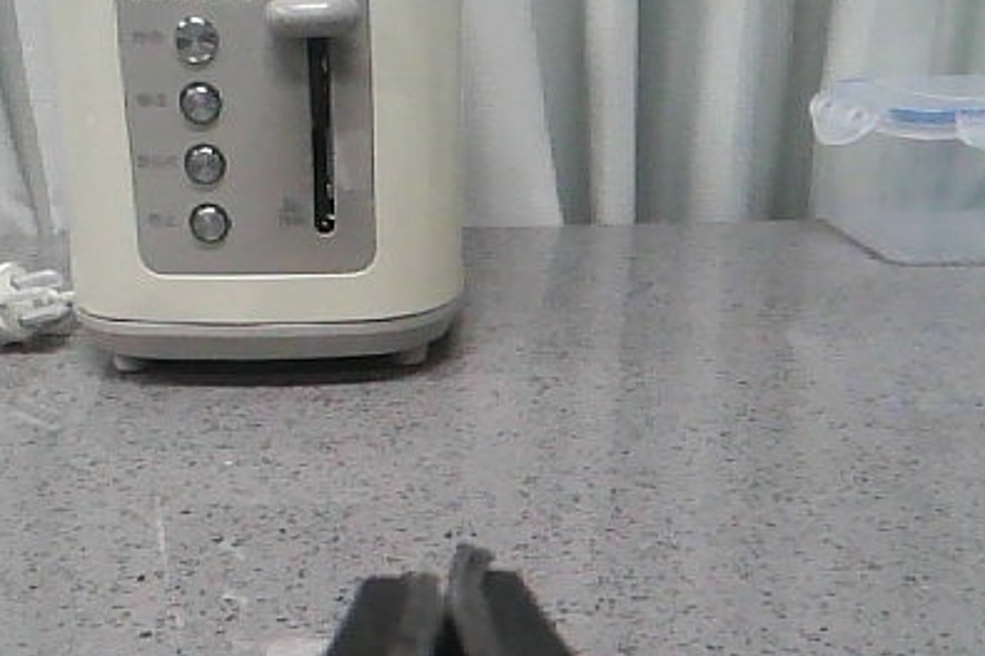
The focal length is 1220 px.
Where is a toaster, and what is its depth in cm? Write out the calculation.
Pixel: (255, 3)
Opposite edges: (61, 109), (460, 109)
Apparent size = 460 − 61 = 399 px
Actual size ≈ 13.8 cm
Depth = focal length × actual size / apparent size = 1220 × 13.8 / 399 = 42.2 cm
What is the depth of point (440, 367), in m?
0.474
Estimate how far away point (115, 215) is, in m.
0.430
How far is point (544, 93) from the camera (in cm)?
69.0
